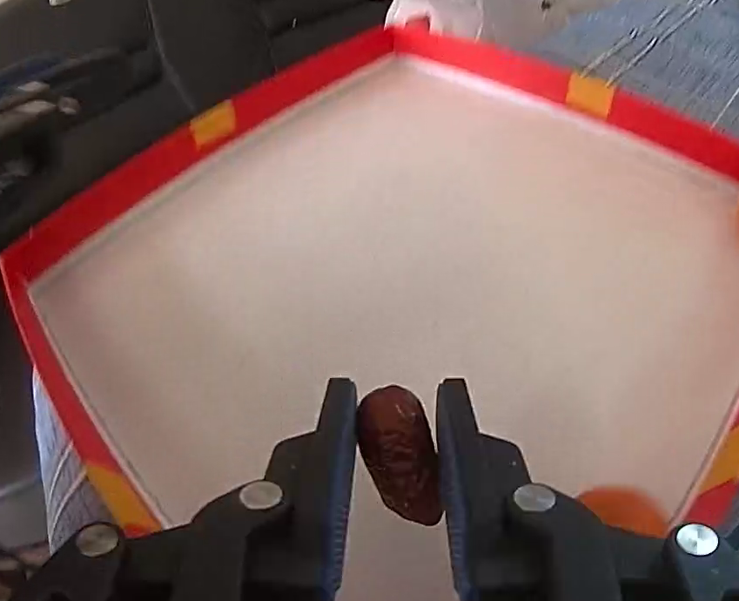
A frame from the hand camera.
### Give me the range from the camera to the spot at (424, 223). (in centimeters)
It's about 21.6 centimeters away.

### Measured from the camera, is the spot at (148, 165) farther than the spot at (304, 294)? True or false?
True

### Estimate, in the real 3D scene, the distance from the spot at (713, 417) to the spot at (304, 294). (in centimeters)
Roughly 15.2 centimeters in a straight line.

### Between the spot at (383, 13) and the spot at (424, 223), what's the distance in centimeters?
It's about 88.4 centimeters.

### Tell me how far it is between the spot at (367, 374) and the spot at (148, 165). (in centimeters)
Estimated: 15.0 centimeters.

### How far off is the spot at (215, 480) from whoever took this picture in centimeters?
Its depth is about 15.8 centimeters.

